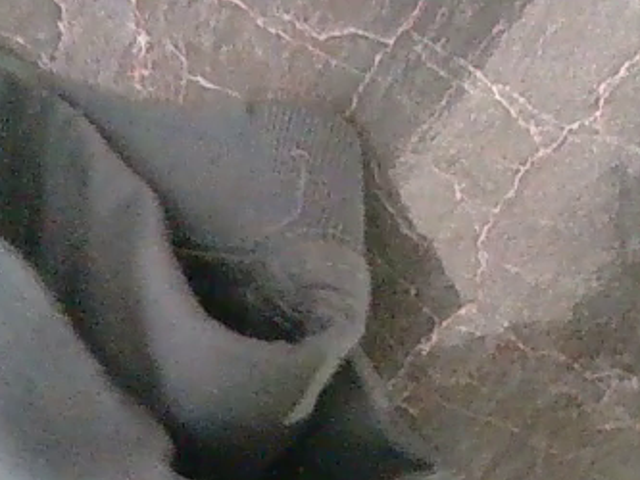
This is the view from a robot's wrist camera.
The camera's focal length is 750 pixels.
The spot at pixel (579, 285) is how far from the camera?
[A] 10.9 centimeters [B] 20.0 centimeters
[A]
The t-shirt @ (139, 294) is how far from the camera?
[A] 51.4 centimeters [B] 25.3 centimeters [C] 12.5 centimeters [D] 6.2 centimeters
[C]
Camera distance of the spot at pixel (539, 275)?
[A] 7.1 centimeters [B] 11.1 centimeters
[B]
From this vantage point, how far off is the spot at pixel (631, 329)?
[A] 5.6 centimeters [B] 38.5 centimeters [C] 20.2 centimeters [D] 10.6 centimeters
[D]
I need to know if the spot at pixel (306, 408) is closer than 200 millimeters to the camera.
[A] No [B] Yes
[B]
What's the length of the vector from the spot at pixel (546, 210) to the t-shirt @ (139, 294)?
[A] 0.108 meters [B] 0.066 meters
[B]
